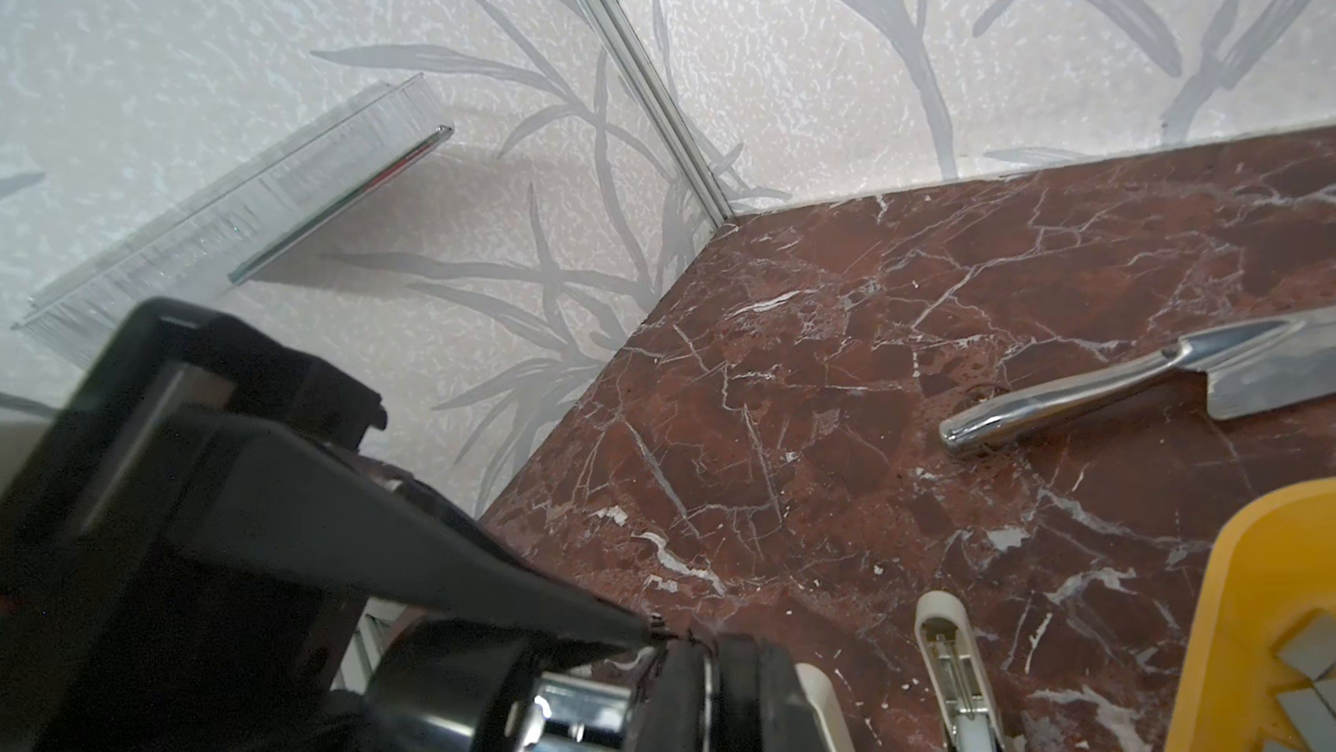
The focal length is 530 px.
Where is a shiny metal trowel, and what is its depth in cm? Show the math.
Position in the image: (1279, 362)
Endpoints: (1208, 329), (1228, 418)
Size in the image = sqrt((1228 - 1208)^2 + (418 - 329)^2) = 91 px
Physical size: about 4.8 cm
Depth = focal length * physical size / size in the image = 530 * 4.8 / 91 = 28.0 cm
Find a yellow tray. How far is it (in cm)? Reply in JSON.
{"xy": [1279, 560], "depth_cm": 21.4}
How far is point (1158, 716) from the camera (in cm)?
23.1
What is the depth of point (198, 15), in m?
0.50
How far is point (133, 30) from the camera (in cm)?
47.3
